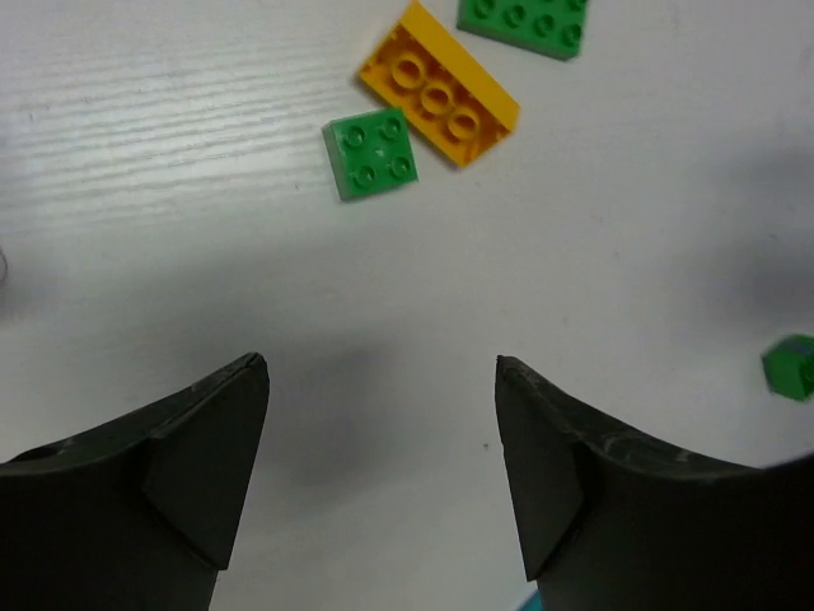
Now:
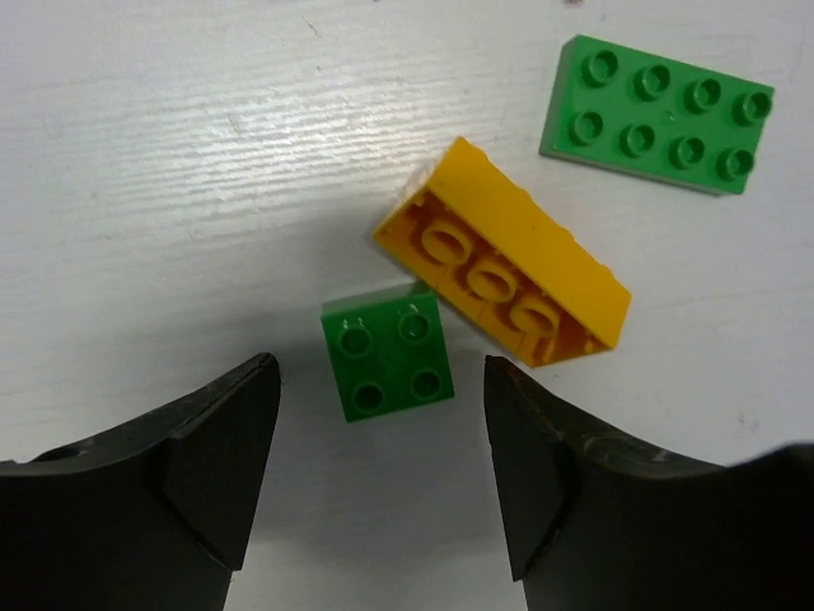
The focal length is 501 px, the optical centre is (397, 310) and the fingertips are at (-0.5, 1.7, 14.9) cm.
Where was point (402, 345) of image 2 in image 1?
[385, 139]
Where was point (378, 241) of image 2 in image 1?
[361, 78]
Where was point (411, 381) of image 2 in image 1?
[392, 163]
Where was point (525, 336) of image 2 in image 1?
[459, 142]
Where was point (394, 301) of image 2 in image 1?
[378, 110]
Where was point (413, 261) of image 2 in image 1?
[385, 92]
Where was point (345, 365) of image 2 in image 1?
[350, 153]
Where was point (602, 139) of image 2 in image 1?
[494, 13]
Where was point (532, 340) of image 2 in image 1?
[463, 145]
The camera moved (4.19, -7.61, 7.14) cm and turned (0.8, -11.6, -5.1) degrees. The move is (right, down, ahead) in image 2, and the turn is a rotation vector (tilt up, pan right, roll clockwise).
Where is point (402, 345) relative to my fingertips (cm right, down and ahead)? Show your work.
Same point in image 1: (385, 139)
Lens distortion: small
With the camera's turn undone = (385, 139) rotated by (-0.8, 11.6, 5.1) degrees = (502, 148)
Disparity in y = 148 - 345 = -197 px
Pixels from centre = 148 - 310 = -162 px
Depth = (focal length * move down - pixels from centre * move ahead) / disparity = (501 * (-7.61) - (-162) * 7.14) / (-197) = (-3812.61 - (-1156.68)) / (-197) = -2655.93 / (-197) = 13.5 cm
Right of the camera = (x - centre x) * depth / focal length = (402 - 397) * 13.5 / 501 = 0.1 cm
Down from the camera = (y - centre y) * depth / focal length = (345 - 310) * 13.5 / 501 = 0.9 cm
Offset = (right, down, depth) - fingertips = (0.1, 0.9, 13.5) - (-0.5, 1.7, 14.9) = (0.6, -0.8, -1.4) cm
Between the fingers? maybe
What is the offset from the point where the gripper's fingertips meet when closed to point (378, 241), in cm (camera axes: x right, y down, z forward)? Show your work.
Same point in image 1: (361, 78)
Lens distortion: small
With the camera's turn undone = (361, 78) rotated by (-0.8, 11.6, 5.1) degrees = (483, 86)
Disparity in y = 86 - 241 = -155 px
Pixels from centre = 86 - 310 = -224 px
Depth = (focal length * move down - pixels from centre * move ahead) / disparity = (501 * (-7.61) - (-224) * 7.14) / (-155) = (-3812.61 - (-1599.36)) / (-155) = -2213.25 / (-155) = 14.3 cm
Right of the camera = (x - centre x) * depth / focal length = (378 - 397) * 14.3 / 501 = -0.5 cm
Down from the camera = (y - centre y) * depth / focal length = (241 - 310) * 14.3 / 501 = -2.0 cm
Offset = (right, down, depth) - fingertips = (-0.5, -2.0, 14.3) - (-0.5, 1.7, 14.9) = (0.0, -3.7, -0.6) cm
Between the fingers? no
